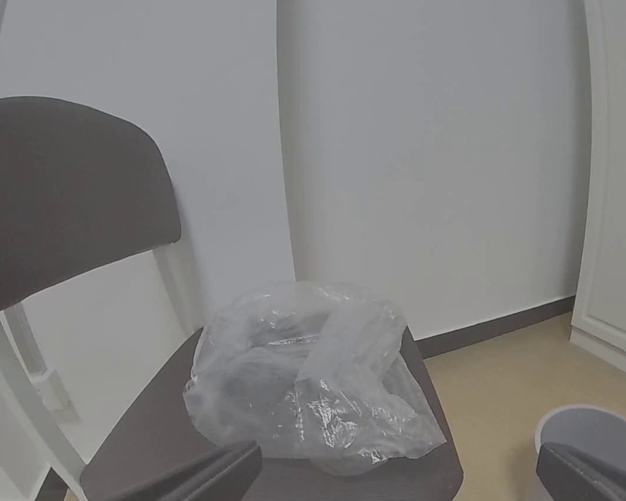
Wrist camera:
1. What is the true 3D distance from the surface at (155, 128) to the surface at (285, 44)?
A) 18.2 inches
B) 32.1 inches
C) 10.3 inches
A) 18.2 inches
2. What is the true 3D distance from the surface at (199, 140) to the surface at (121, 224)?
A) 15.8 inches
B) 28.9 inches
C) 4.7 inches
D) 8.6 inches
D) 8.6 inches
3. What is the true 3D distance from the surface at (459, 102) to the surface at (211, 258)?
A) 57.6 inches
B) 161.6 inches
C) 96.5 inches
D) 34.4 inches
D) 34.4 inches
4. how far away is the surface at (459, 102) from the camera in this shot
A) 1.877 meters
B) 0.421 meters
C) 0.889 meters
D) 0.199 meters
C) 0.889 meters
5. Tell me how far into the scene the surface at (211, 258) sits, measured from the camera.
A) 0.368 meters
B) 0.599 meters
B) 0.599 meters
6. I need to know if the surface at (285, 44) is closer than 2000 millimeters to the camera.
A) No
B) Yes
B) Yes
